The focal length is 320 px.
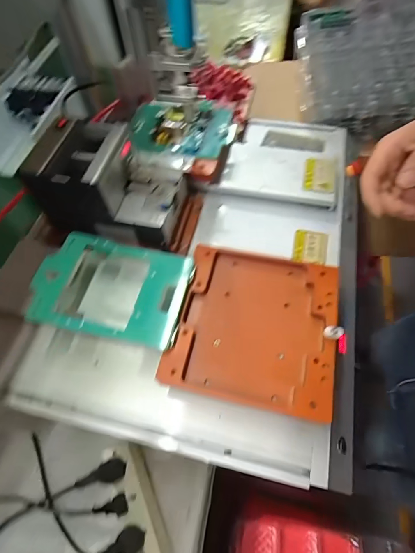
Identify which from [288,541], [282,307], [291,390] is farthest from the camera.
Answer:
[288,541]

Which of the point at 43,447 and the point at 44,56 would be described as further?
the point at 44,56

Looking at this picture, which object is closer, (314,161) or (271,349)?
(271,349)

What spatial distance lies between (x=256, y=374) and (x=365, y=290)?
123.9cm

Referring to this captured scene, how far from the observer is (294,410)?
0.352m

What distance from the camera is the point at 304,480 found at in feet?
1.211

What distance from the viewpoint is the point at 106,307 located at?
46.5 centimetres

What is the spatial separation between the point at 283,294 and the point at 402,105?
498mm

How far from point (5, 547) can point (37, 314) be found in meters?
0.365

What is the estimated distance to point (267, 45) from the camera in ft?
3.535

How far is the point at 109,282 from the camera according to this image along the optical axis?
1.586 ft

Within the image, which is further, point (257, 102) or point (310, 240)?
point (257, 102)

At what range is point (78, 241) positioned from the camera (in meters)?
0.443

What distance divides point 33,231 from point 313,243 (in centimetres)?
47.7

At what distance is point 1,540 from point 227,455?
380mm

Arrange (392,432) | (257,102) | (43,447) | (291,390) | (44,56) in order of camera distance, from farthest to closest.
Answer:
1. (257,102)
2. (44,56)
3. (392,432)
4. (43,447)
5. (291,390)

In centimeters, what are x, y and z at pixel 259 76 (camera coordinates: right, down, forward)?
(15.9, -61.0, 97.0)

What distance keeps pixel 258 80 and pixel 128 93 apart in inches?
18.88

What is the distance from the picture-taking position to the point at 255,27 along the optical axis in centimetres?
115.3

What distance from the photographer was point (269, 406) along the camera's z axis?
35.8 cm

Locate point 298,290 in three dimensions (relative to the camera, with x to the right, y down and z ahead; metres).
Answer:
(0.123, 0.019, 0.428)

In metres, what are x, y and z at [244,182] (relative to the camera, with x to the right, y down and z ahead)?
(0.065, -0.167, 0.567)

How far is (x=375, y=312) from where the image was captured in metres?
1.386
